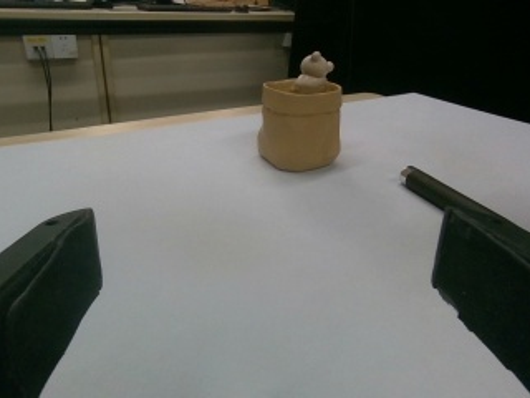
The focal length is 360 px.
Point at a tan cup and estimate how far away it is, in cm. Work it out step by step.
Location: (298, 133)
Edge pixels: (298, 170), (301, 95)
Size in the image = sqrt((301 - 298)**2 + (170 - 95)**2) = 75 px
Actual size ~ 7.1 cm
Depth = focal length * actual size / size in the image = 360 * 7.1 / 75 = 34.1 cm
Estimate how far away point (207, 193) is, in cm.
31.2
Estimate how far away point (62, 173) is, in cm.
33.7
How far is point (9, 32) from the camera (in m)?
1.195
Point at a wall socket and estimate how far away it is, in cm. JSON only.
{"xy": [58, 45], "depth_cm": 128.2}
